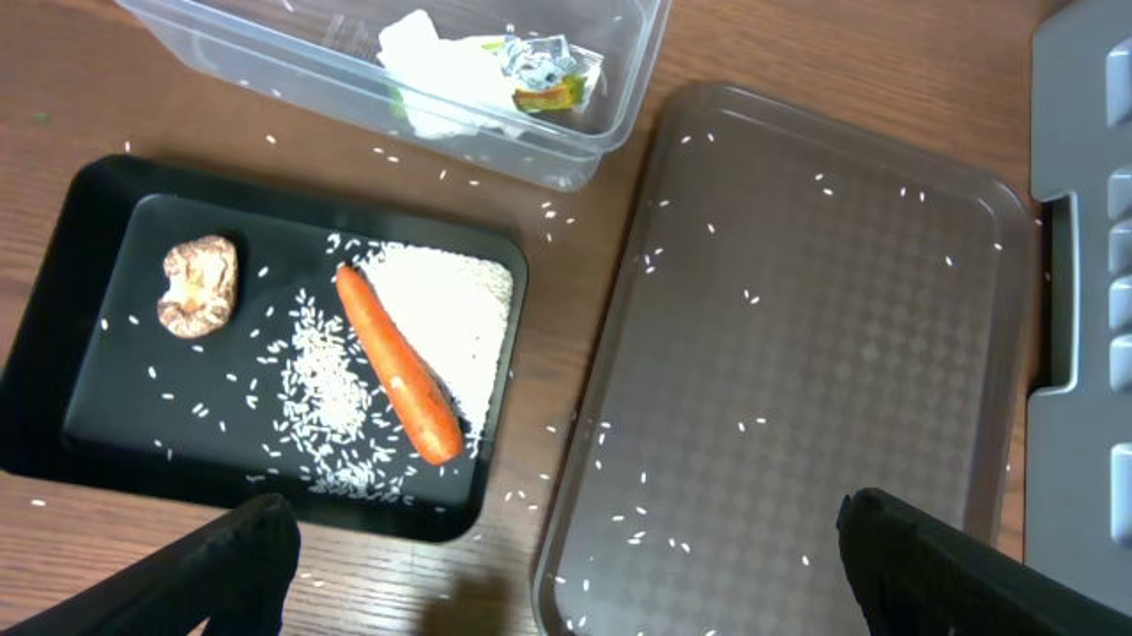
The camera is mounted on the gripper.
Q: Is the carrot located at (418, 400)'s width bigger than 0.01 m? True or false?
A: true
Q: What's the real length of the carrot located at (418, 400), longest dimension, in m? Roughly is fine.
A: 0.14
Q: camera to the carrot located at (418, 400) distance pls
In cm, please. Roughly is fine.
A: 35
